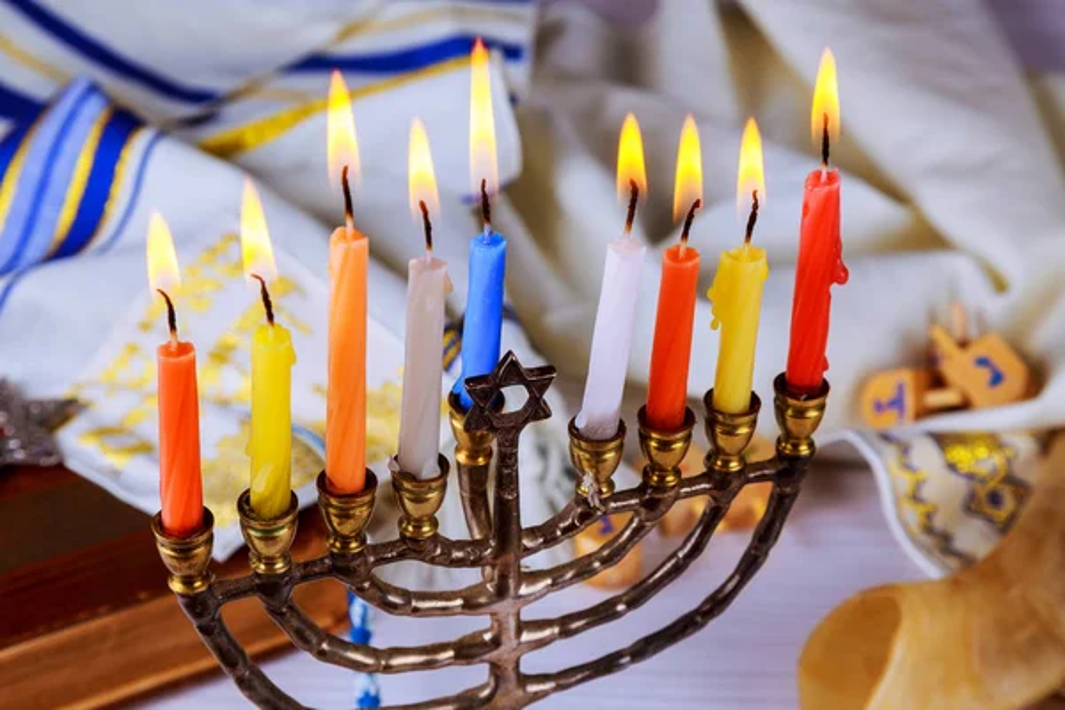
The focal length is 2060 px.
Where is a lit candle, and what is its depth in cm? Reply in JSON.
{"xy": [347, 309], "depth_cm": 47.9}
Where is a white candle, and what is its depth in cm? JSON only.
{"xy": [423, 366], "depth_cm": 50.0}
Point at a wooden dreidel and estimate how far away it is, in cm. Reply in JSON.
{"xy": [906, 396], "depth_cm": 76.4}
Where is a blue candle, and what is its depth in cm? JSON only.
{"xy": [481, 309], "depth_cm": 51.1}
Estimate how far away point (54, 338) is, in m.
0.75
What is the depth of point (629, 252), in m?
0.49
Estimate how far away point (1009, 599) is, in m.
0.64
